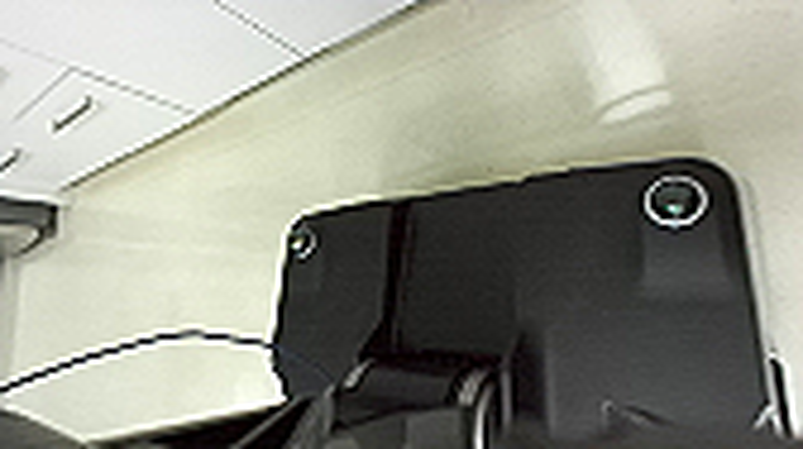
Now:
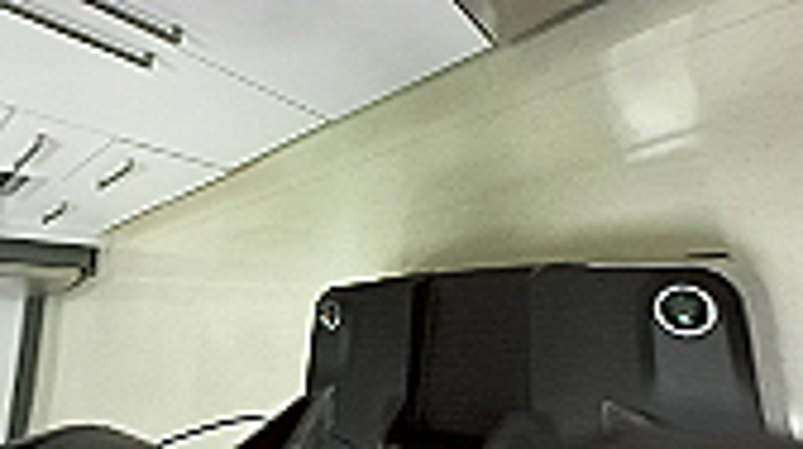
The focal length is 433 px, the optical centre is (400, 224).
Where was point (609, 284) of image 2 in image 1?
[597, 183]
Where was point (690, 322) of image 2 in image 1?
[680, 212]
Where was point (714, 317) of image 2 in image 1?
[705, 205]
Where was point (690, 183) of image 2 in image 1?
[676, 108]
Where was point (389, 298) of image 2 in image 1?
[365, 222]
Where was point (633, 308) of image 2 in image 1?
[622, 204]
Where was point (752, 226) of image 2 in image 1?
[737, 147]
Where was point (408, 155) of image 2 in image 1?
[387, 93]
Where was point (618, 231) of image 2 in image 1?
[602, 160]
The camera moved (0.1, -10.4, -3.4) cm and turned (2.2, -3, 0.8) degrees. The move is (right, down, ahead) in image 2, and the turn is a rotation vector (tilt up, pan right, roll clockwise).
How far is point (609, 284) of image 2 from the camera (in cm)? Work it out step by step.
Match in image 1: (597, 183)
Lens distortion: small
Without the rotation = (597, 183) rotated by (-2.2, 3, -0.8) degrees = (624, 196)
Parallax in y = 196 - 284 = -88 px
Pixels from centre = 196 - 224 = -28 px
Depth = (focal length · move down - pixels from centre · move ahead) / parallax = (433 · (-10.4) - (-28) · (-3.4)) / (-88) = (-4503.2 - 95.2) / (-88) = -4598.4 / (-88) = 52.3 cm
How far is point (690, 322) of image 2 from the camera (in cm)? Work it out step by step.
Match in image 1: (680, 212)
Lens distortion: small
Without the rotation = (680, 212) rotated by (-2.2, 3, -0.8) degrees = (713, 224)
Parallax in y = 224 - 322 = -98 px
Pixels from centre = 224 - 224 = 0 px
Depth = (focal length · move down - pixels from centre · move ahead) / parallax = (433 · (-10.4) - 0 · (-3.4)) / (-98) = (-4503.2 - 0) / (-98) = -4503.2 / (-98) = 46.0 cm
